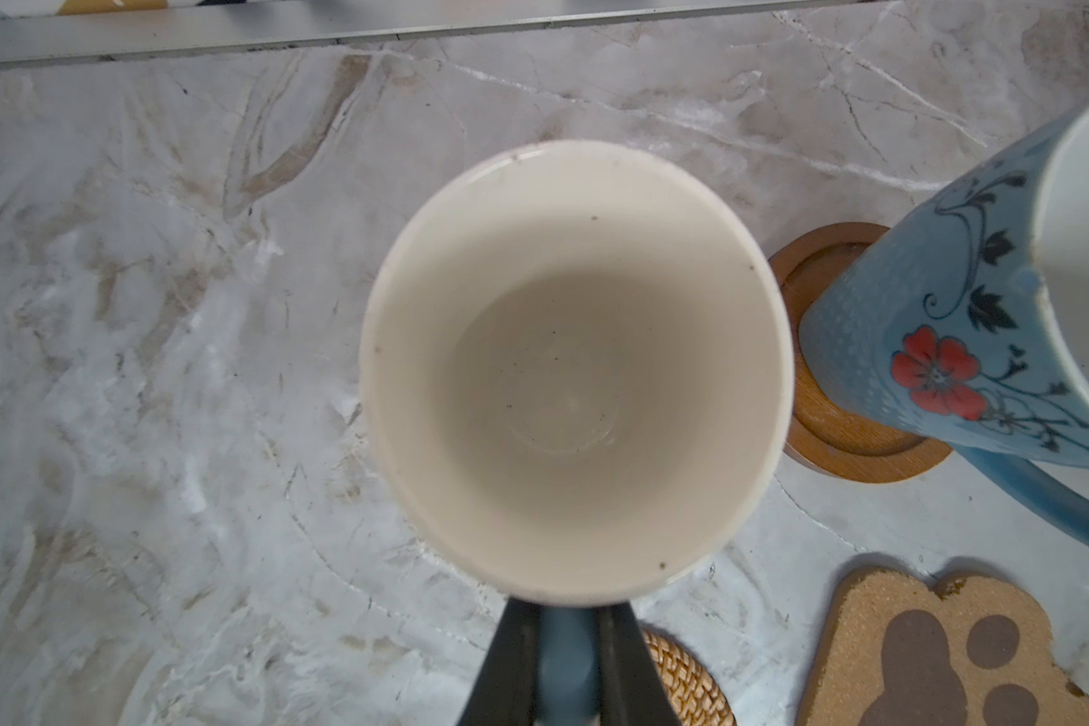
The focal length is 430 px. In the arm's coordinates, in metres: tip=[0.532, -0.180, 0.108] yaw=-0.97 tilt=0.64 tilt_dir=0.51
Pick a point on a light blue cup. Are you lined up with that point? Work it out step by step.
Light blue cup: pixel (996, 333)
Where the gripper would land if lowered vertically: (563, 601)
Error right in the image: about 0.087 m
Error up in the image: about 0.052 m
Image right, in the arm's axes = (cos(yaw), sin(yaw)) = (cos(-0.97), sin(-0.97)) = (0.565, -0.825)
Image up, in the arm's axes = (-sin(yaw), cos(yaw)) = (0.825, 0.565)
Move = error right * image right + error up * image up = 0.087 * (0.565, -0.825) + 0.052 * (0.825, 0.565) = (0.092, -0.042) m
Target = tip + move = (0.532, -0.180) + (0.092, -0.042) = (0.624, -0.222) m
Distance to move = sqrt(0.092^2 + (-0.042)^2) = 0.101 m
Lined up (within 0.02 m)? 0.101 >= 0.02, so no
